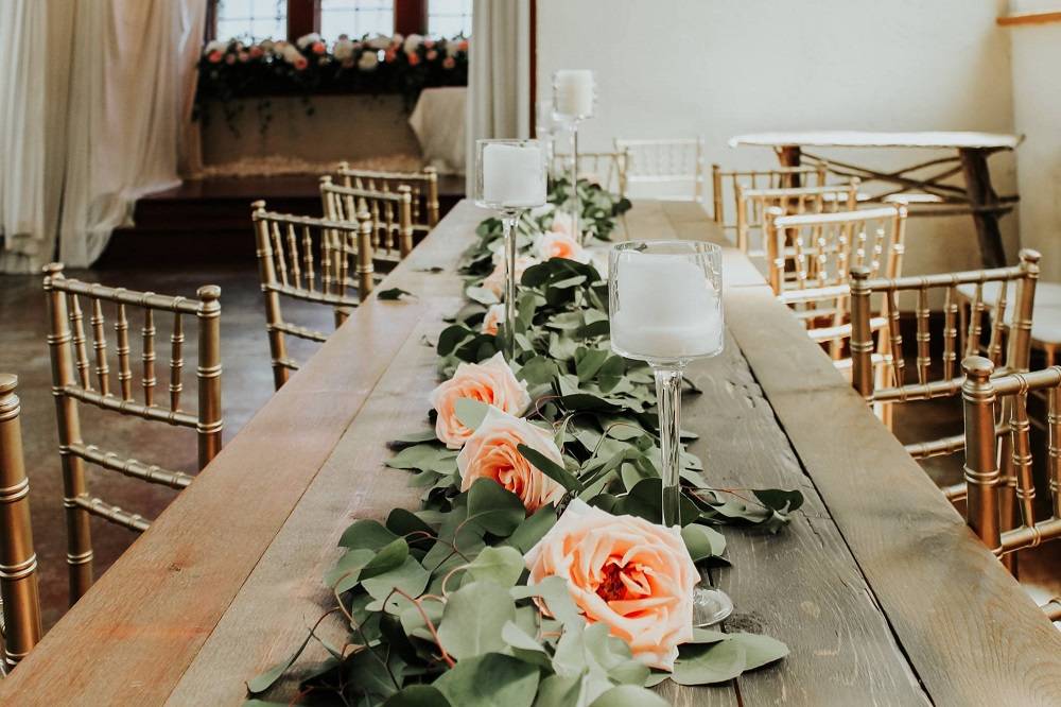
> From where this photo was taken, how far away is the gold chiavari chair @ x=123, y=397, in m? Roughly is fine.
In this image, the depth of the gold chiavari chair @ x=123, y=397 is roughly 2.8 meters.
